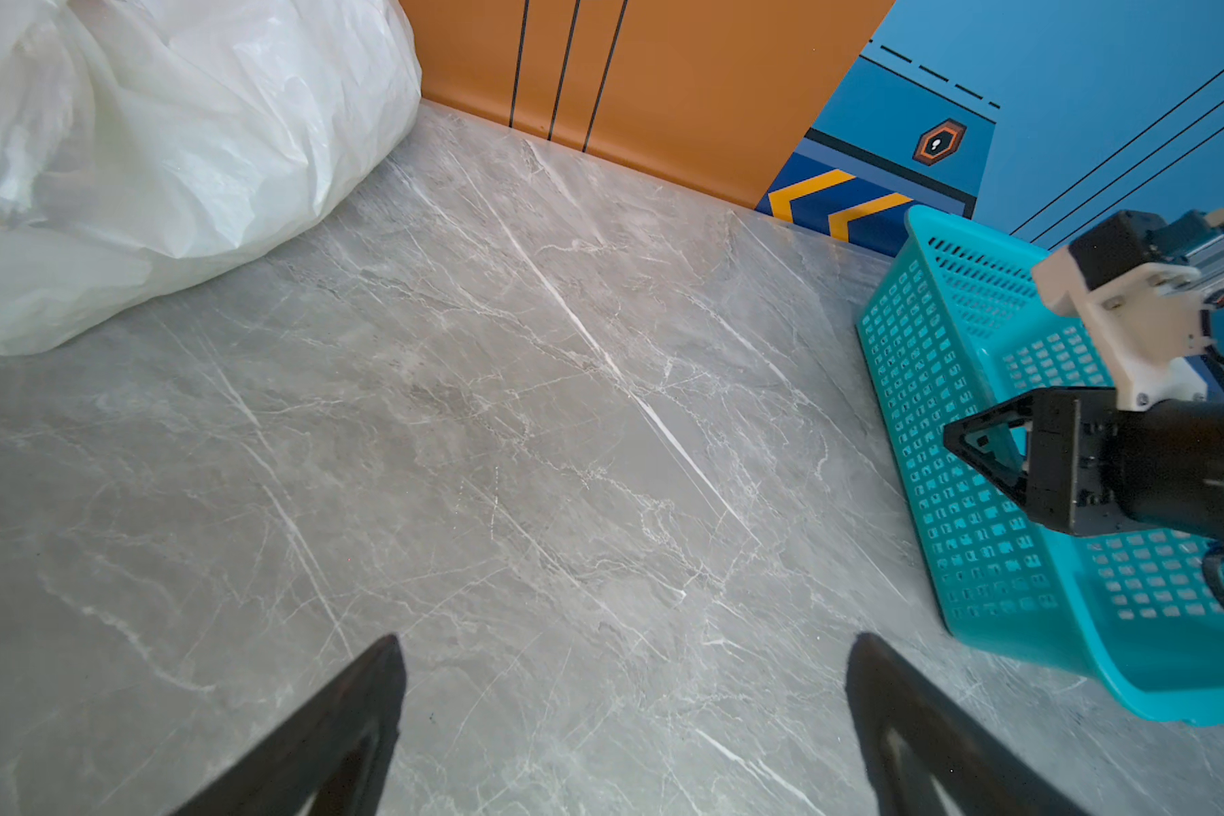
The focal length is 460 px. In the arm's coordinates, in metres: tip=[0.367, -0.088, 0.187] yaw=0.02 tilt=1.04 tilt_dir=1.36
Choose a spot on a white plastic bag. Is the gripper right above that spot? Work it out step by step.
White plastic bag: at (194, 123)
Going straight down, the gripper lands at: (511, 675)
Error right in the picture ≈ -0.175 m
Error up in the picture ≈ 0.196 m
Picture right, in the arm's axes = (cos(yaw), sin(yaw)) = (cos(0.02), sin(0.02)) = (1.000, 0.020)
Picture up, in the arm's axes = (-sin(yaw), cos(yaw)) = (-0.020, 1.000)
Move = error right × picture right + error up × picture up = -0.175 × (1.000, 0.020) + 0.196 × (-0.020, 1.000) = (-0.179, 0.193) m
Target = tip + move = (0.367, -0.088) + (-0.179, 0.193) = (0.188, 0.105) m
Distance to move = √((-0.179)² + 0.193²) = 0.263 m
Lined up (within 0.02 m)? 0.263 ≥ 0.02, so no
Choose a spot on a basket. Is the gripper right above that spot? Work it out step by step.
Basket: at (956, 349)
Going straight down, the gripper lands at: (511, 675)
Error right in the picture ≈ 0.285 m
Error up in the picture ≈ 0.194 m
Picture right, in the arm's axes = (cos(yaw), sin(yaw)) = (cos(0.02), sin(0.02)) = (1.000, 0.020)
Picture up, in the arm's axes = (-sin(yaw), cos(yaw)) = (-0.020, 1.000)
Move = error right × picture right + error up × picture up = 0.285 × (1.000, 0.020) + 0.194 × (-0.020, 1.000) = (0.281, 0.200) m
Target = tip + move = (0.367, -0.088) + (0.281, 0.200) = (0.648, 0.112) m
Distance to move = √(0.281² + 0.200²) = 0.345 m
Lined up (within 0.02 m)? 0.345 ≥ 0.02, so no
